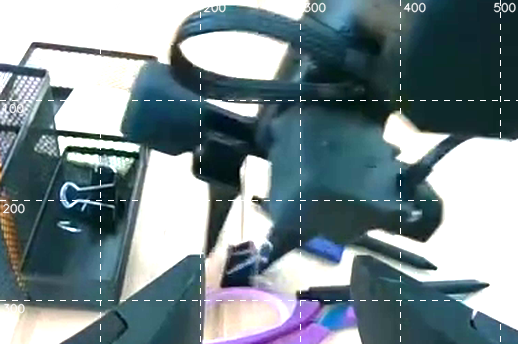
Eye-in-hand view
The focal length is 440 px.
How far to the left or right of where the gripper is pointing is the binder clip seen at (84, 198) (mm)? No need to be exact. left by 117 mm
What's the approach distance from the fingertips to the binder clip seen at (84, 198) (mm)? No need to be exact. roughly 186 mm
